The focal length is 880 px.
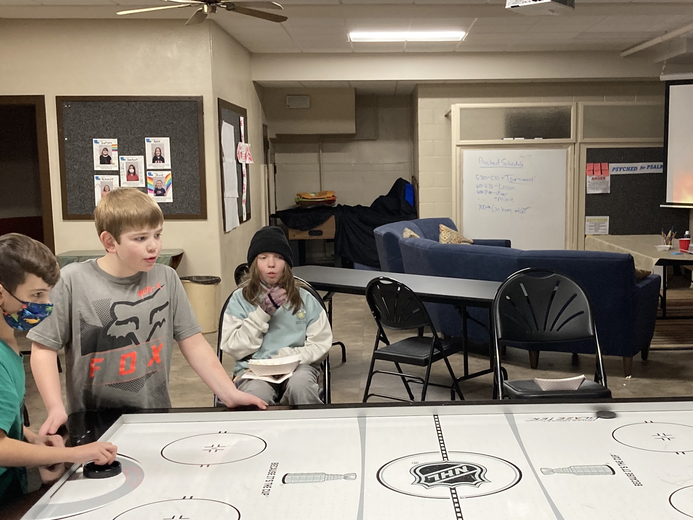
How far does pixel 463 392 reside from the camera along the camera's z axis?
526 cm

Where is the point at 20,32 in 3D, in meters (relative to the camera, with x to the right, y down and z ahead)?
(-2.54, -1.77, 7.29)

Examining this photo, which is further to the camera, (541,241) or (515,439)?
(541,241)

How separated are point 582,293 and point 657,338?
312 cm

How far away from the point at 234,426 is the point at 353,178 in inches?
382

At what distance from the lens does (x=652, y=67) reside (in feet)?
30.8

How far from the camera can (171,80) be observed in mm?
7290

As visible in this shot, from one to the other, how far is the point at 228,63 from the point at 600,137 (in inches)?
165

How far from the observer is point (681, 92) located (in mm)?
8742

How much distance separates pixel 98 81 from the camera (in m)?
7.30

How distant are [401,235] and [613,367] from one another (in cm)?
240

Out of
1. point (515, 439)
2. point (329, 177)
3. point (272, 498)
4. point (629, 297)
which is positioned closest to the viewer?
point (272, 498)

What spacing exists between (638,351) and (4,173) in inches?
282

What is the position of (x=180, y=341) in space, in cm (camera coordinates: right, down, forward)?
(-49, 24, 265)

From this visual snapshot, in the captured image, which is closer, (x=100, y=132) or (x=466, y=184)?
(x=100, y=132)

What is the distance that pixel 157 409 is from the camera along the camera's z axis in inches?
95.7

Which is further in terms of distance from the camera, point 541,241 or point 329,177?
point 329,177

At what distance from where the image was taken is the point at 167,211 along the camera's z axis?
7414 mm

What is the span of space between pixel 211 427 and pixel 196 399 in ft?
10.1

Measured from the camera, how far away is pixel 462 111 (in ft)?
31.9

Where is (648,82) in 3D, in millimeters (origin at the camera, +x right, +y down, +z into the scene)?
(3318, -1948, 9654)

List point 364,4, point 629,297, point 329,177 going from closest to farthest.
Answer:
point 629,297
point 364,4
point 329,177

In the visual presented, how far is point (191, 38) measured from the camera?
23.8ft
